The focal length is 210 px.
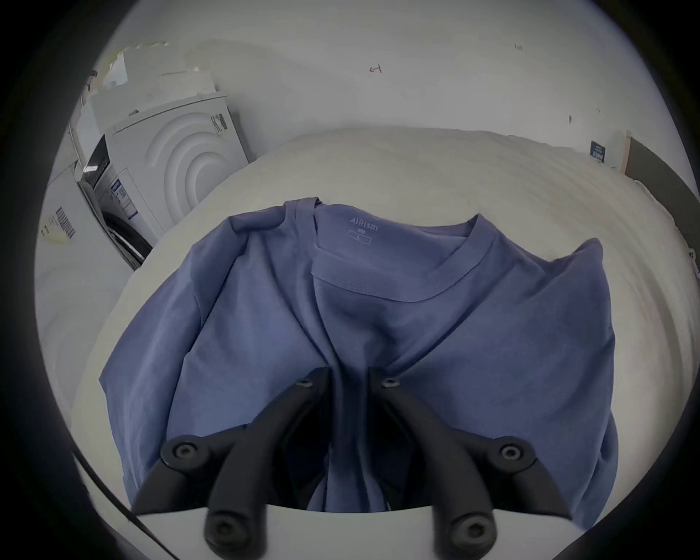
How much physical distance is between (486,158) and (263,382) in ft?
1.521

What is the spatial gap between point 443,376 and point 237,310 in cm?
14.3

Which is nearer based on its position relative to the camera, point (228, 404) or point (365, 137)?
point (228, 404)

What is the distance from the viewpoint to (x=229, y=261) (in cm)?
16.3

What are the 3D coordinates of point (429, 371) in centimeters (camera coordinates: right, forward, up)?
(4.3, 10.0, -4.9)

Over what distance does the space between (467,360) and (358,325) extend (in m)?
0.066

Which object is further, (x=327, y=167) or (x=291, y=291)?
(x=327, y=167)

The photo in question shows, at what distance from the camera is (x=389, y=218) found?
0.615 ft

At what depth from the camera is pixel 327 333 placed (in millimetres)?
118

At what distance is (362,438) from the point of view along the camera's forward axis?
0.080m

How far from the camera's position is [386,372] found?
0.324 feet

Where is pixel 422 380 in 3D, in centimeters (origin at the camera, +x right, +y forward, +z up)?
(3.8, 9.8, -5.3)

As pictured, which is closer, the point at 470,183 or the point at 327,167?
the point at 470,183

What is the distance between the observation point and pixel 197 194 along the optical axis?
1.616 ft

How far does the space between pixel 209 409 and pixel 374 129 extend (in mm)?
798

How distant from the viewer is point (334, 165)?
326 millimetres

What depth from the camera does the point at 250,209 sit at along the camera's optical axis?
0.264 metres

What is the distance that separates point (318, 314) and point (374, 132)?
0.652 m

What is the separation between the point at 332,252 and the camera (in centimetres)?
15.1

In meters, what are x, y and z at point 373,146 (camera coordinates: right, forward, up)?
(0.050, 0.390, 0.292)

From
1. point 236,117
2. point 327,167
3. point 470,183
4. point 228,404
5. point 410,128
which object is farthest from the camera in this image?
point 236,117

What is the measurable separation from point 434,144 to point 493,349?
0.450 metres

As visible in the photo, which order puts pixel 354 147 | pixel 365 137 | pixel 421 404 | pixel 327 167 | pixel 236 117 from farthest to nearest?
pixel 236 117 → pixel 365 137 → pixel 354 147 → pixel 327 167 → pixel 421 404
